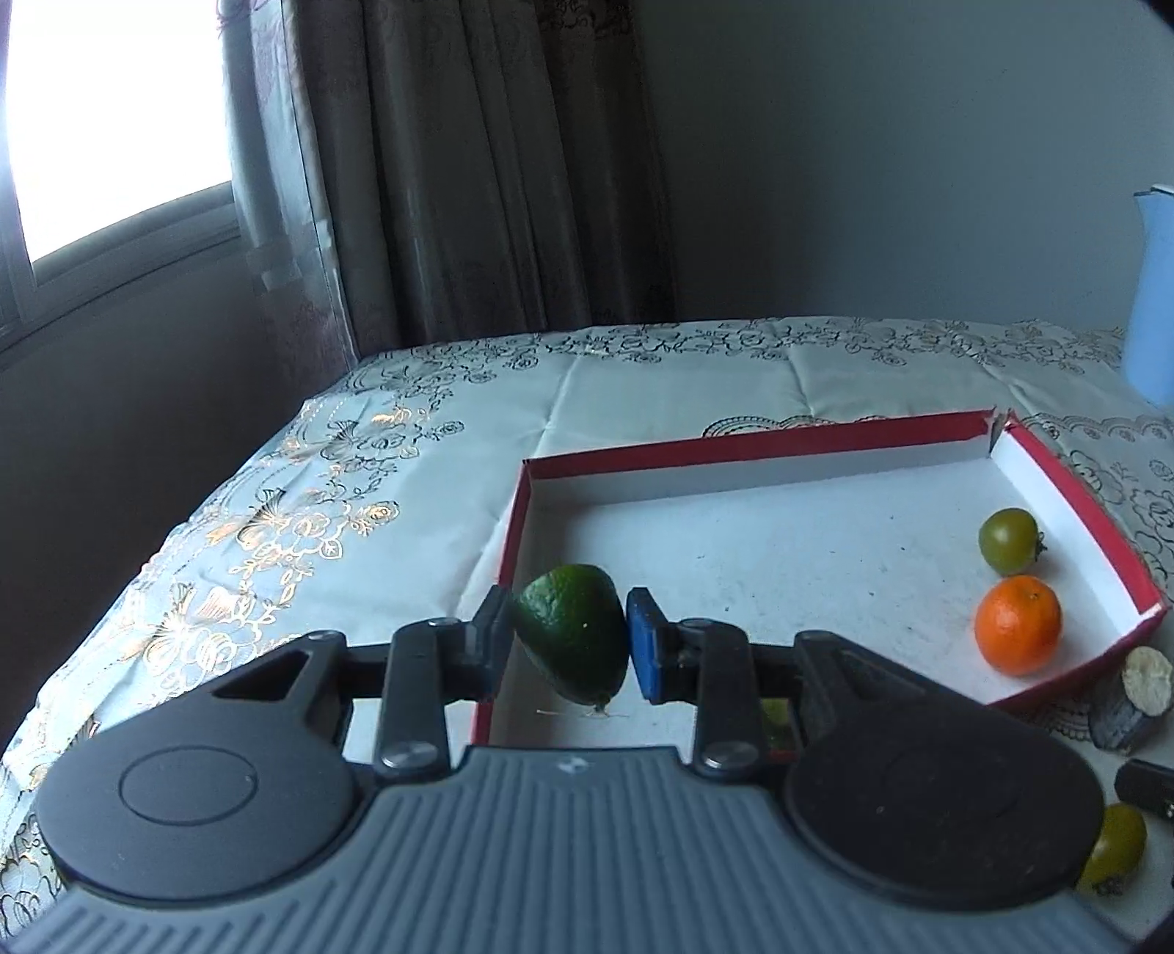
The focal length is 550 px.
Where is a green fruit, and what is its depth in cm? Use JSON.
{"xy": [569, 617], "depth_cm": 12.3}
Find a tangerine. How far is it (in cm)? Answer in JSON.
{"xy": [1017, 621], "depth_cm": 15.9}
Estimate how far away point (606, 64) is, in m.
0.961
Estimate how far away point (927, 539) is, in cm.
24.7
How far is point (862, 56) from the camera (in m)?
0.754
